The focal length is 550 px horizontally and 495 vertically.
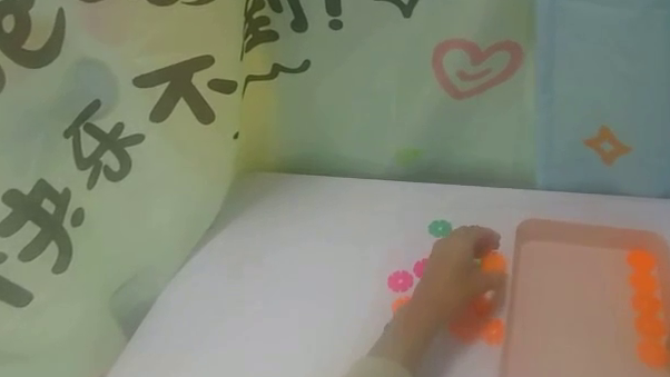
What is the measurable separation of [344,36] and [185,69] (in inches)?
7.99

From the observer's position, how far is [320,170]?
0.932 m

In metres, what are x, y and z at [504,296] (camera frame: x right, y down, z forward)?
(0.198, 0.140, 0.647)

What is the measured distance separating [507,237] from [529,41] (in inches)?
10.94

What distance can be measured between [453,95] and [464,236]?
9.29 inches

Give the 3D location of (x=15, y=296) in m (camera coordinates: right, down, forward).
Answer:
(-0.286, 0.104, 0.575)

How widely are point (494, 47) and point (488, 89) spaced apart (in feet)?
0.254

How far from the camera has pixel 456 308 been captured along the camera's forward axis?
0.597 m

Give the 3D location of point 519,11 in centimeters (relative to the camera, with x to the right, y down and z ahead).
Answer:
(21.8, -23.3, 60.7)

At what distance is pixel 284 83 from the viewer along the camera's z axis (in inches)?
31.21

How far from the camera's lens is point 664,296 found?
61.7cm

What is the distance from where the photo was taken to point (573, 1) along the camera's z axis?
55.9 cm

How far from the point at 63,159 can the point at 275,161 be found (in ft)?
1.263

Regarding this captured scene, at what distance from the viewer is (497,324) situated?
2.074ft

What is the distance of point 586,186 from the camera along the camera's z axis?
2.500 ft

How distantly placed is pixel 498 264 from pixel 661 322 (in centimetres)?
19.3

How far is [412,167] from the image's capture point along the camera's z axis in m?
0.885

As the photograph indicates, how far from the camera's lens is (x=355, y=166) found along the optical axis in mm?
906
